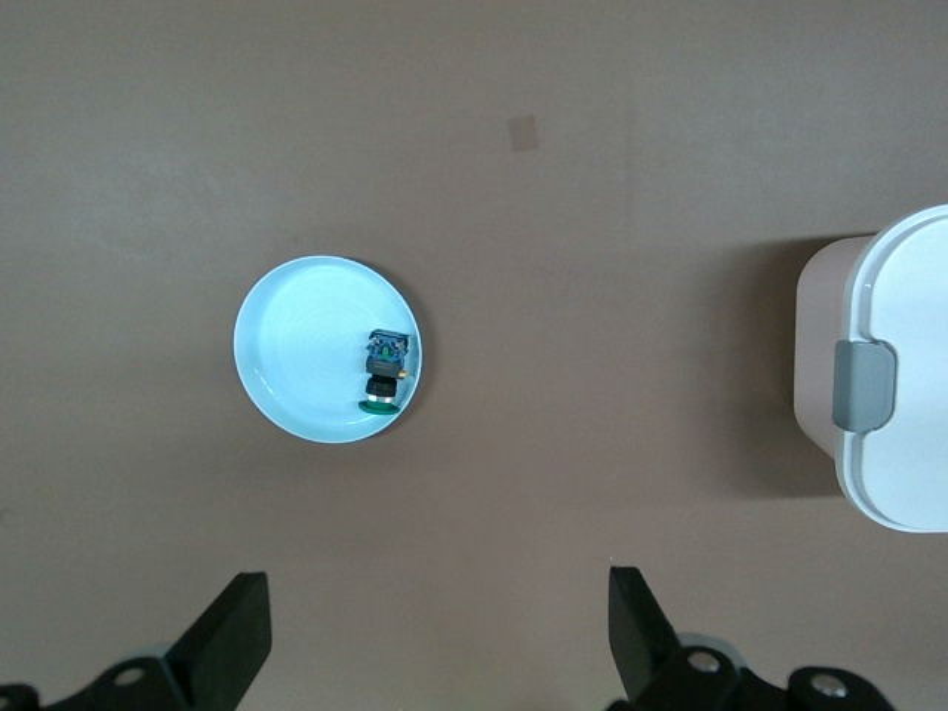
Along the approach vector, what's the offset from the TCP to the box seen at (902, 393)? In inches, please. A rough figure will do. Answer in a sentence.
Measured along the approach axis, the fingertips are short of the box seen at (902, 393) by 9 in.
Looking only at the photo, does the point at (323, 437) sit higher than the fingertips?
Yes.
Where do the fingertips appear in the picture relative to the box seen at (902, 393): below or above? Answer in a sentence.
In the picture, the fingertips are below the box seen at (902, 393).
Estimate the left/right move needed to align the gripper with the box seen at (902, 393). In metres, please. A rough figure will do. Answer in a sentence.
The TCP must translate sideways to align with the box seen at (902, 393), by 0.30 m right.
